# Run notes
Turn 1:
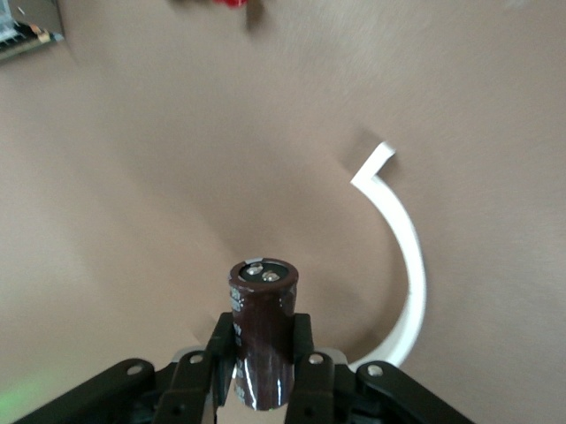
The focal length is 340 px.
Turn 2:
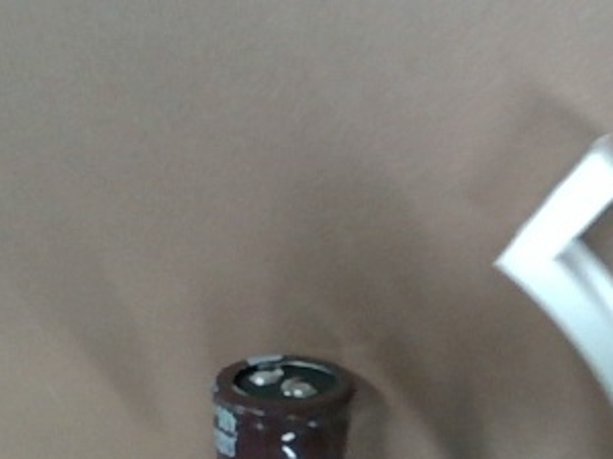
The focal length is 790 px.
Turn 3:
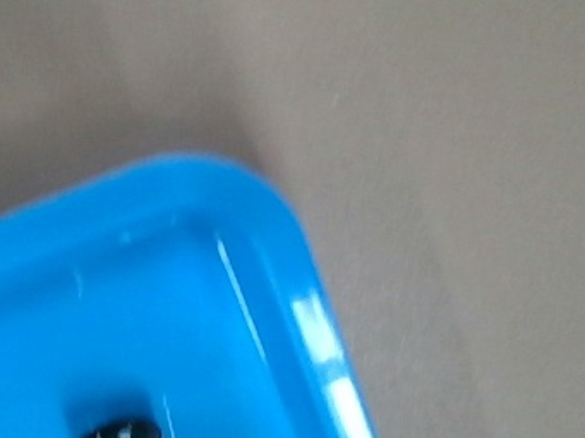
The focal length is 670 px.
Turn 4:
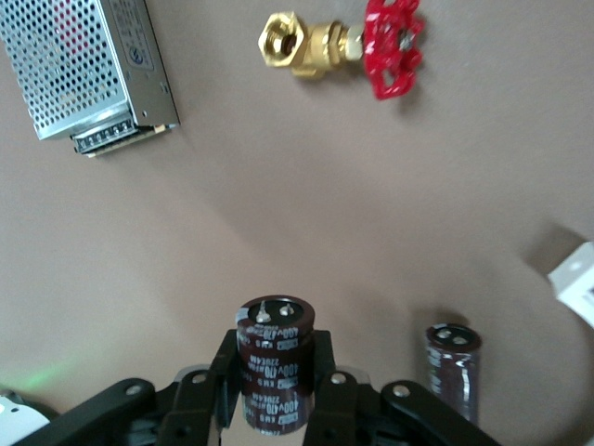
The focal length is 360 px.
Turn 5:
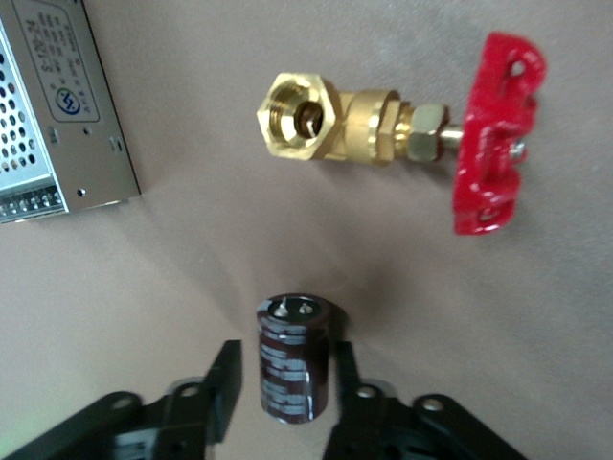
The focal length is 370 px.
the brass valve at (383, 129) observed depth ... 4.1 inches
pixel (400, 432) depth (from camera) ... 4.2 inches
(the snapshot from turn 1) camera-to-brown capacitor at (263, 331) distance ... 5.5 inches
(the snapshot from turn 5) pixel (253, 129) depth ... 6.0 inches
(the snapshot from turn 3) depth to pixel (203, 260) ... 8.4 inches
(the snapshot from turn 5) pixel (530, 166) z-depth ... 4.7 inches
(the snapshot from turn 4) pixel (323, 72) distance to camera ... 7.9 inches
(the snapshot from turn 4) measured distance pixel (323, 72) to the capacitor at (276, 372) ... 6.2 inches
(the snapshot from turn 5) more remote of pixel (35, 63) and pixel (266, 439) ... pixel (266, 439)
